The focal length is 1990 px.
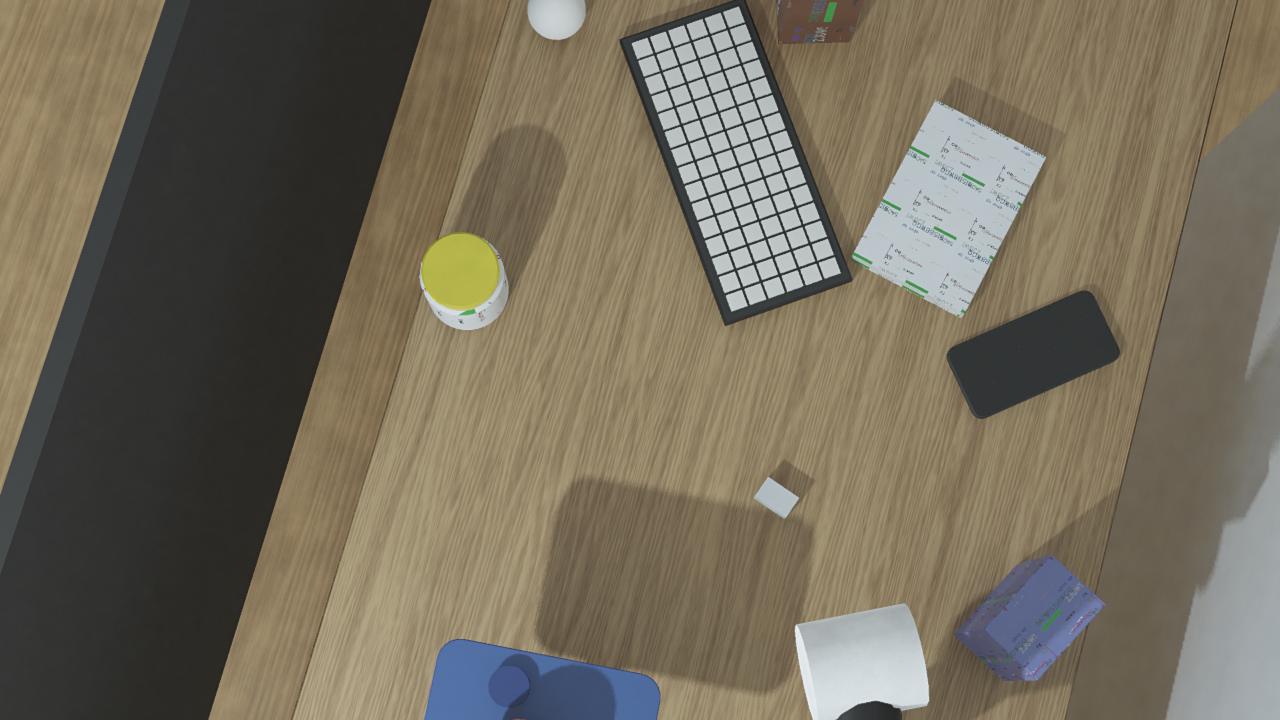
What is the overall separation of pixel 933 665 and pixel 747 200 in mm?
474

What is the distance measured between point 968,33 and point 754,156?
0.819 feet

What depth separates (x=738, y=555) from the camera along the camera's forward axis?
187.1 cm

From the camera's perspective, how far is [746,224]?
190.9 cm

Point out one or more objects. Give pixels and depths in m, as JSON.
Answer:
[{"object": "book", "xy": [948, 209], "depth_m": 1.905}, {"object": "block", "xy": [776, 498], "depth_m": 1.860}]

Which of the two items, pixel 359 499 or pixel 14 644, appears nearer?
pixel 14 644

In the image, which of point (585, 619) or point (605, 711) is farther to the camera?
point (585, 619)

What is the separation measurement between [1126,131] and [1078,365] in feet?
0.788

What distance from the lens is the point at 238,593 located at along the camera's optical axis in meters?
2.460

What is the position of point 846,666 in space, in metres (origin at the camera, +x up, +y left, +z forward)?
(-0.202, -0.136, 1.312)

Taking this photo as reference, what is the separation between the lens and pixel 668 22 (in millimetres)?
1944

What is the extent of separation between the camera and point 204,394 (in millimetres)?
2023

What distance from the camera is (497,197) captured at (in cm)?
192.6

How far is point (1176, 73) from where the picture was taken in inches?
76.85

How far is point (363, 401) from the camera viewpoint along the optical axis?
2.557 m

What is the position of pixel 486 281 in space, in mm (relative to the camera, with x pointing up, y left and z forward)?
(72, 140, 1811)

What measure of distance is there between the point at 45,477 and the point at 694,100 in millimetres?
717
